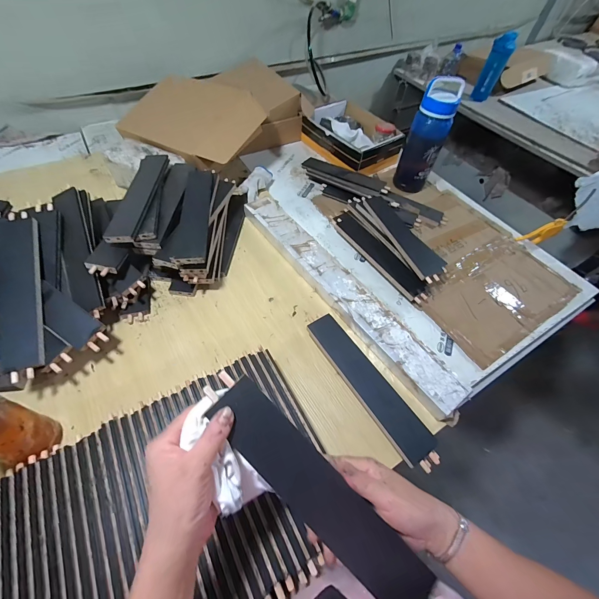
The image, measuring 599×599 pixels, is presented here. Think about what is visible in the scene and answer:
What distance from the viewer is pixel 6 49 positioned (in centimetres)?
84.8

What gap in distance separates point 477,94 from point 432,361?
4.833 ft

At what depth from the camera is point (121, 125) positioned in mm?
877

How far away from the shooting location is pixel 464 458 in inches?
51.26

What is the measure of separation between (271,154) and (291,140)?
3.93 inches

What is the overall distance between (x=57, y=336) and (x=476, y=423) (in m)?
1.653

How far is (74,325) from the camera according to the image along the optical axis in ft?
1.646

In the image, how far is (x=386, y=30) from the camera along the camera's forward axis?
1.214 m

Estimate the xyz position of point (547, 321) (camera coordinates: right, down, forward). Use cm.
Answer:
(59.2, 5.3, 68.4)

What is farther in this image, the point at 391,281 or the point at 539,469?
the point at 539,469

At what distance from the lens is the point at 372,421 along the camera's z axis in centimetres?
50.7

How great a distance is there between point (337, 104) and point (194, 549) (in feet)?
4.067

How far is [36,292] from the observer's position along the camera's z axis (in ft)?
1.638

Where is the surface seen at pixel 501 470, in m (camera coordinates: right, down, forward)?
(0.932, 0.789, 1.322)

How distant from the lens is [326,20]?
1192 mm

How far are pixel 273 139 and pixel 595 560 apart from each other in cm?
212.2

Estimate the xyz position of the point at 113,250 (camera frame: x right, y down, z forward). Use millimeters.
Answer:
(-369, -98, 569)

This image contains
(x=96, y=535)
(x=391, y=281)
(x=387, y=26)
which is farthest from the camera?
(x=387, y=26)

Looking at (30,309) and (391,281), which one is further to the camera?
(391,281)

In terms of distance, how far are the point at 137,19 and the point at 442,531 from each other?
4.983 feet

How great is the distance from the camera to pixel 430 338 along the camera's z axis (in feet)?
2.103

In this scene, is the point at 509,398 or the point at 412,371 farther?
the point at 509,398

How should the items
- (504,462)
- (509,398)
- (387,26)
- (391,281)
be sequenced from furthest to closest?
(509,398) → (504,462) → (387,26) → (391,281)
